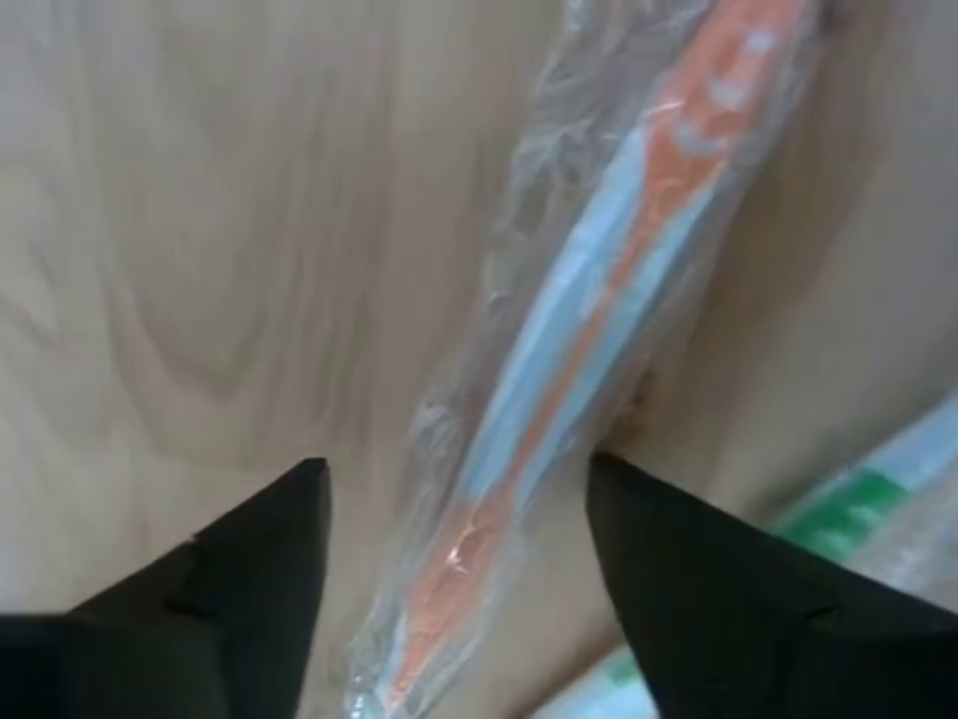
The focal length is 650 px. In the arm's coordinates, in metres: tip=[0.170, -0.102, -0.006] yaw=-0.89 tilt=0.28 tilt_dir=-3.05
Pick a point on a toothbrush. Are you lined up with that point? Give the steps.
Toothbrush: at (627, 240)
Where the gripper would land: (459, 450)
Offset right in the image ≈ 0.022 m
Offset up in the image ≈ 0.041 m
Image right, in the arm's axes = (cos(yaw), sin(yaw)) = (cos(-0.89), sin(-0.89)) = (0.629, -0.777)
Image up, in the arm's axes = (-sin(yaw), cos(yaw)) = (0.777, 0.629)
Move = offset right * image right + offset up * image up = 0.022 * (0.629, -0.777) + 0.041 * (0.777, 0.629) = (0.046, 0.009) m
Target = tip + move = (0.170, -0.102) + (0.046, 0.009) = (0.216, -0.093) m
Length of the move = sqrt(0.046^2 + 0.009^2) = 0.047 m
Lined up (within 0.02 m)? 0.047 >= 0.02, so no
